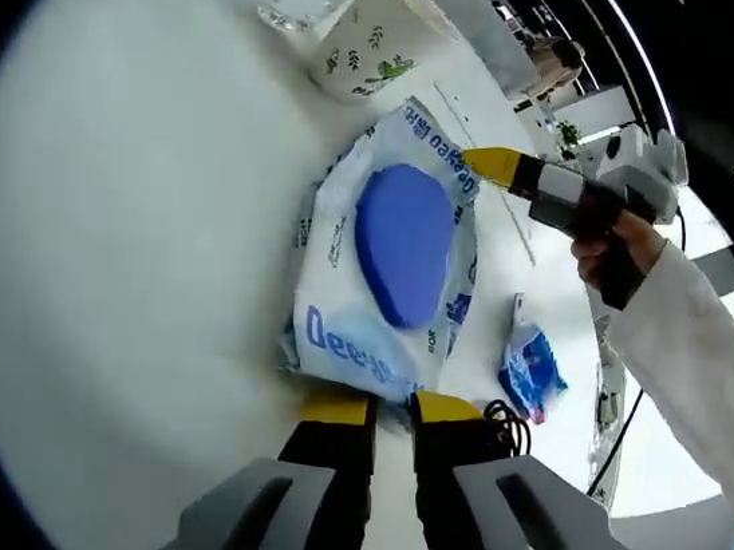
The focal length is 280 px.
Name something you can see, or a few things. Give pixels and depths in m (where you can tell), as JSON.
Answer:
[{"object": "small blue-white sachet", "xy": [533, 365], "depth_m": 0.245}, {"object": "leaf-printed paper cup", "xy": [366, 44], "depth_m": 0.113}, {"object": "white counter", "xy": [131, 245]}]

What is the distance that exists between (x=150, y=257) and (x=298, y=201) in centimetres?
7.2

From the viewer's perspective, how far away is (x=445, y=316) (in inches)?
6.80

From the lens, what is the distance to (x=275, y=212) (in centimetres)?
11.9

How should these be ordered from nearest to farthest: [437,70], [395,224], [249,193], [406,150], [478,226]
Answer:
1. [249,193]
2. [395,224]
3. [406,150]
4. [478,226]
5. [437,70]

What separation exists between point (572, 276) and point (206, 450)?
2.809ft

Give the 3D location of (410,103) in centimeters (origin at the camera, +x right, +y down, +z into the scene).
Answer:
(3.1, -13.1, 18.7)

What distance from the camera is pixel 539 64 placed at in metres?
1.527

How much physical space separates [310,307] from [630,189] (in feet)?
0.703

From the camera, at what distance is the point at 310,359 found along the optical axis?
0.096 metres

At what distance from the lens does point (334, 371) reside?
0.100 meters

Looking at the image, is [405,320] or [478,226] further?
[478,226]

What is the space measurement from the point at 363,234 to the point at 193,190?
0.081 metres

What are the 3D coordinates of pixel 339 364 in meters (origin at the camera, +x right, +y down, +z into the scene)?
(-0.011, 0.034, 0.104)

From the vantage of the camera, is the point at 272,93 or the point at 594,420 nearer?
the point at 272,93

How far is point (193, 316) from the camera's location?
8.8 centimetres

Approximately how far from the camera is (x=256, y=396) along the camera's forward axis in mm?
96

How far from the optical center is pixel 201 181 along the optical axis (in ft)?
0.320
